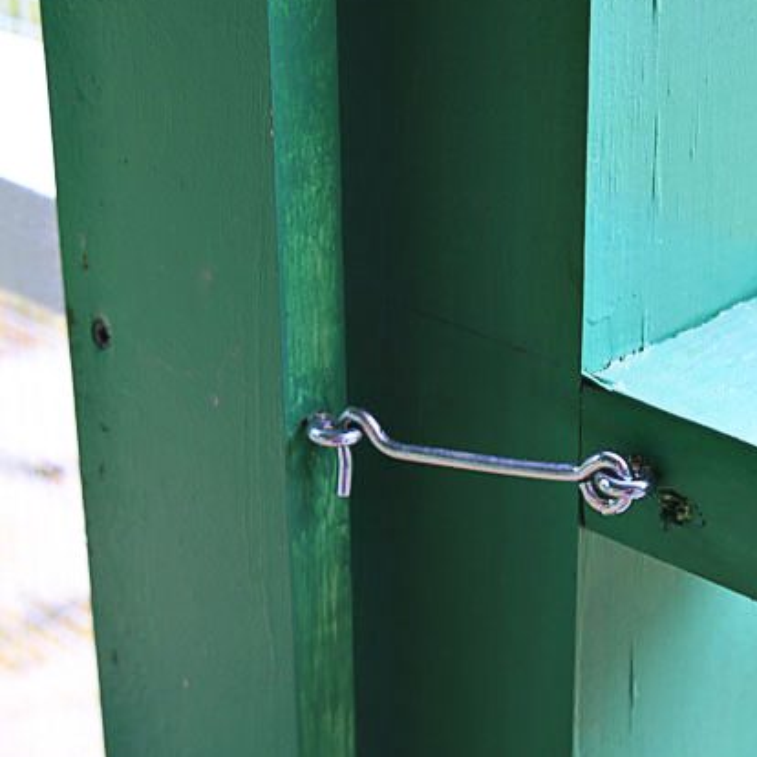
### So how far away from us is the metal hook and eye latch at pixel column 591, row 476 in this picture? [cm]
~76.9 cm

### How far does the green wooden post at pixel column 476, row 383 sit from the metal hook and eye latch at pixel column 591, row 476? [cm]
~5.5 cm

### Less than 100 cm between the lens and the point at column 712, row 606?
yep

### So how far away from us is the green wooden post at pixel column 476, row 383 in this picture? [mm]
~808 mm

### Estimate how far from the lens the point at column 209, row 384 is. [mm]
~828 mm

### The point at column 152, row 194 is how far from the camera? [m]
~0.825 m

